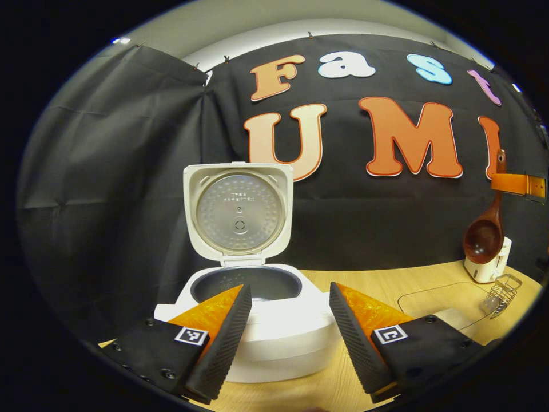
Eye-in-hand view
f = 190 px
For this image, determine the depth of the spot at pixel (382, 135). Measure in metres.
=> 0.45 m
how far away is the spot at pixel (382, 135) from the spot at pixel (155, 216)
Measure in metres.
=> 0.85 m
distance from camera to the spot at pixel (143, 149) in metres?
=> 0.55 m
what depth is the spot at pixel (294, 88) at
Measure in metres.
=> 0.58 m
